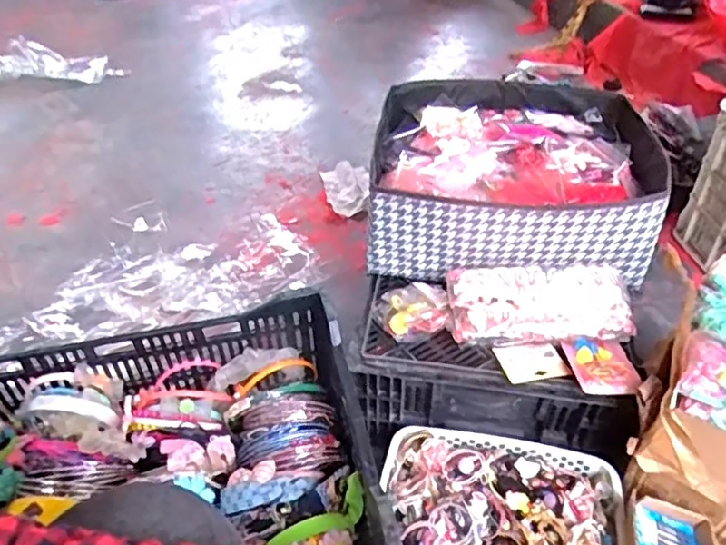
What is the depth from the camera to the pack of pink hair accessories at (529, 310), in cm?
80.5
